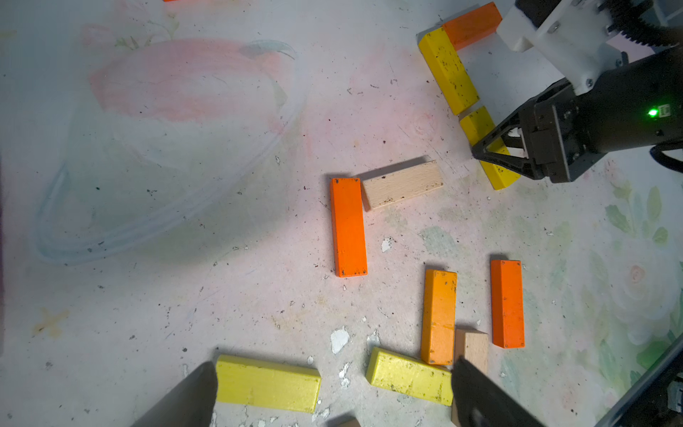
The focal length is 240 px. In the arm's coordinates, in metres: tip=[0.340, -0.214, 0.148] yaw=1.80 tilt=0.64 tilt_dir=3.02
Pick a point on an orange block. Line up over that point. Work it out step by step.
Orange block: pixel (345, 187)
Where the gripper would land: (299, 302)
Offset right in the image: about 0.040 m
Offset up in the image: about 0.101 m
Image right, in the arm's axes = (cos(yaw), sin(yaw)) = (cos(1.80), sin(1.80)) = (-0.227, 0.974)
Image up, in the arm's axes = (-sin(yaw), cos(yaw)) = (-0.974, -0.227)
Move = offset right * image right + offset up * image up = 0.040 * (-0.227, 0.974) + 0.101 * (-0.974, -0.227) = (-0.107, 0.016) m
Target = tip + move = (0.340, -0.214) + (-0.107, 0.016) = (0.233, -0.198) m
Length of the move = sqrt((-0.107)^2 + 0.016^2) = 0.108 m
Lined up already (within 0.02 m)? 0.108 >= 0.02, so no
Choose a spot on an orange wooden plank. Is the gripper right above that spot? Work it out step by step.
Orange wooden plank: pixel (439, 280)
Where the gripper would land: (299, 302)
Offset right in the image: about 0.139 m
Offset up in the image: about 0.016 m
Image right, in the arm's axes = (cos(yaw), sin(yaw)) = (cos(1.80), sin(1.80)) = (-0.227, 0.974)
Image up, in the arm's axes = (-sin(yaw), cos(yaw)) = (-0.974, -0.227)
Move = offset right * image right + offset up * image up = 0.139 * (-0.227, 0.974) + 0.016 * (-0.974, -0.227) = (-0.047, 0.132) m
Target = tip + move = (0.340, -0.214) + (-0.047, 0.132) = (0.293, -0.082) m
Length of the move = sqrt((-0.047)^2 + 0.132^2) = 0.140 m
Lined up (within 0.02 m)? 0.140 >= 0.02, so no
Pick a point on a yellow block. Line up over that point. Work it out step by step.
Yellow block: pixel (266, 384)
Where the gripper would land: (299, 302)
Offset right in the image: about -0.028 m
Offset up in the image: about -0.059 m
Image right, in the arm's axes = (cos(yaw), sin(yaw)) = (cos(1.80), sin(1.80)) = (-0.227, 0.974)
Image up, in the arm's axes = (-sin(yaw), cos(yaw)) = (-0.974, -0.227)
Move = offset right * image right + offset up * image up = -0.028 * (-0.227, 0.974) + (-0.059) * (-0.974, -0.227) = (0.064, -0.014) m
Target = tip + move = (0.340, -0.214) + (0.064, -0.014) = (0.404, -0.228) m
Length of the move = sqrt(0.064^2 + (-0.014)^2) = 0.066 m
Lined up already (within 0.02 m)? 0.066 >= 0.02, so no
